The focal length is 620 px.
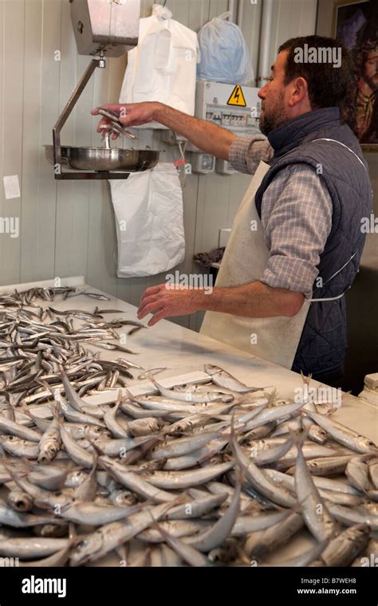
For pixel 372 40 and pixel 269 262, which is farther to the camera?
pixel 372 40

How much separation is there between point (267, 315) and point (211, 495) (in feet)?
3.57

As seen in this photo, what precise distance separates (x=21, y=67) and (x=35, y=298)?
49.6 inches

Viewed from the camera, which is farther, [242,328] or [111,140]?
[111,140]

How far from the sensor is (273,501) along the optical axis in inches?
55.2

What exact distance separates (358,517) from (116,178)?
7.90ft

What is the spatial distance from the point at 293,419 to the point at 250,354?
769mm

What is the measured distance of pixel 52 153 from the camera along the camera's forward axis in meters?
3.13

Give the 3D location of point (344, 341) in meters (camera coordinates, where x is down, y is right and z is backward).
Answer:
(0.17, 0.70, -2.76)

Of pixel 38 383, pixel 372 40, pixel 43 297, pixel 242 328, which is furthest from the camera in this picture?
pixel 372 40

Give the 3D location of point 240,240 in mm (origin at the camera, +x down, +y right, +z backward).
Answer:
(-282, 232, -2781)

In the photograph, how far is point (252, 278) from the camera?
2756mm

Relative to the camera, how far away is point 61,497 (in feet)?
4.56

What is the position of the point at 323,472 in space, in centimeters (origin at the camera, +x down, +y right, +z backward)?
(43, 34, -158)

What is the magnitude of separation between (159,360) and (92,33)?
5.20ft

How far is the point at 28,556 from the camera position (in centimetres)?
124

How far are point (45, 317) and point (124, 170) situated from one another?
2.81ft

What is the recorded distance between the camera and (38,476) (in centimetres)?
145

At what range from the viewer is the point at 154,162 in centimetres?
328

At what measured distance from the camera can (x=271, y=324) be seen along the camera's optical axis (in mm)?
2654

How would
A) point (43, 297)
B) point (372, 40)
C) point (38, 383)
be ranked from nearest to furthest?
1. point (38, 383)
2. point (43, 297)
3. point (372, 40)

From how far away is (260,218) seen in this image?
2670mm
